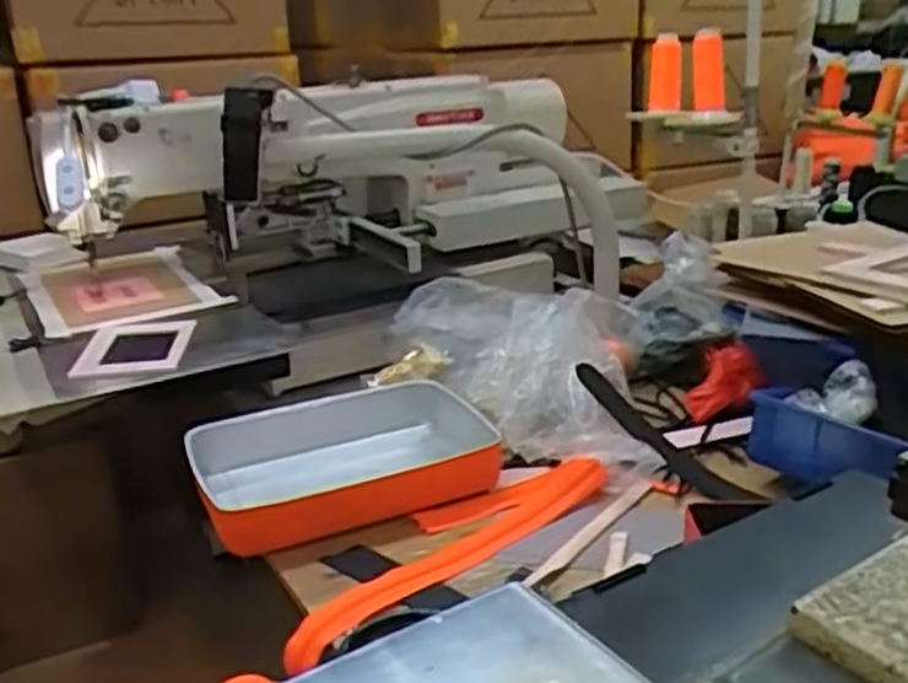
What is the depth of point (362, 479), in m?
0.828
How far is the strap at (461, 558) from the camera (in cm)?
74.8
